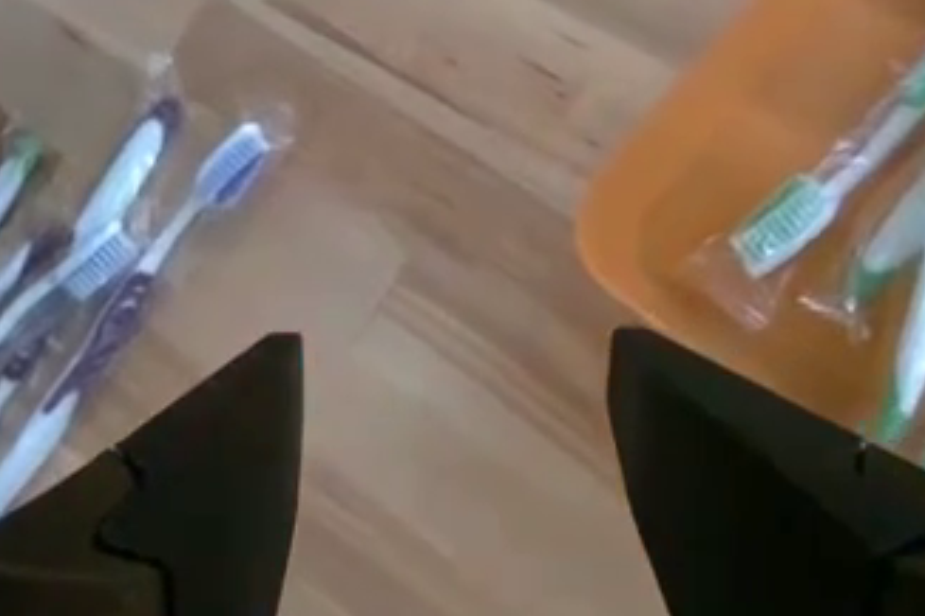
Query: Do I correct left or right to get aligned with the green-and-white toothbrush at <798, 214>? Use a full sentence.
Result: The side of the gripper that the green-and-white toothbrush at <798, 214> is on is the right.
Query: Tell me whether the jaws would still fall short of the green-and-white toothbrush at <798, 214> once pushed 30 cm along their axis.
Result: no
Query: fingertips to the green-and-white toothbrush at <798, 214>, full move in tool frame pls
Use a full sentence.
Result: The TCP reaches the green-and-white toothbrush at <798, 214> after a tool-frame translation of 10.9 cm right, 4.0 cm down and 15.0 cm forward.
